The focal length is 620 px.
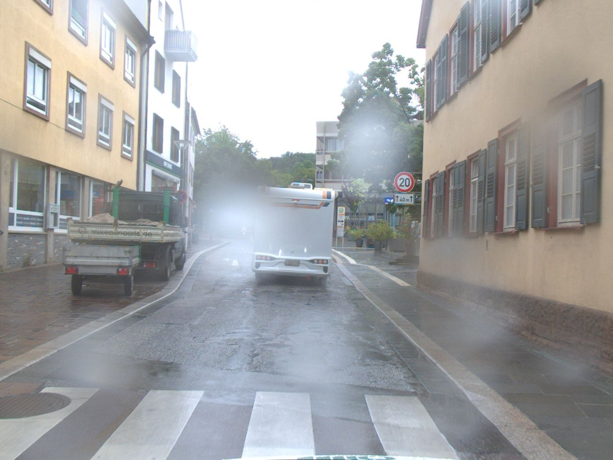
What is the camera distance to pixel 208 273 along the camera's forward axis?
19575mm

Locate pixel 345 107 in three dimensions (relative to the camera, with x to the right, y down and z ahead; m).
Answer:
(1.57, -4.72, 24.93)

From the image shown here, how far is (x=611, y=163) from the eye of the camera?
6.73 meters

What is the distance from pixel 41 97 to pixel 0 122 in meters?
3.35

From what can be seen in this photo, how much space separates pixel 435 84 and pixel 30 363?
12.9 meters

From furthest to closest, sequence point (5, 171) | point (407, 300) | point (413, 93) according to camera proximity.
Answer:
point (413, 93) > point (5, 171) > point (407, 300)

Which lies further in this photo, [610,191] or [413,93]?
[413,93]

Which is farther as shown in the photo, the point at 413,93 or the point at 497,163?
the point at 413,93

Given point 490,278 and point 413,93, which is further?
point 413,93

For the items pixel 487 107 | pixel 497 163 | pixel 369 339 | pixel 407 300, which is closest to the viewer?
pixel 369 339

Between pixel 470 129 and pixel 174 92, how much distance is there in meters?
25.9

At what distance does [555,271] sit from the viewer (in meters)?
8.14

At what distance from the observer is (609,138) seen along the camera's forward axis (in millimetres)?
6845

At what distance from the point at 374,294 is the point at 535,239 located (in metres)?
6.89

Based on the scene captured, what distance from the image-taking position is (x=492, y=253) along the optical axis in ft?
35.8

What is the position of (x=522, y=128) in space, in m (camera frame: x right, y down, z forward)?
(3.29, -1.47, 9.37)

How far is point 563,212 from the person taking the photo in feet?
27.1

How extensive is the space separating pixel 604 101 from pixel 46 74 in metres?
17.8

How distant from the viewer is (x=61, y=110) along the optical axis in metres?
20.9

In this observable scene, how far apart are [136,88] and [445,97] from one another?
18.8m

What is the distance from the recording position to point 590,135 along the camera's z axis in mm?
7160

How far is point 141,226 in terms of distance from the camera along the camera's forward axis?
14.9 m

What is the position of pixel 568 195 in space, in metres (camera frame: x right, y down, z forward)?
(3.51, -0.44, 8.23)
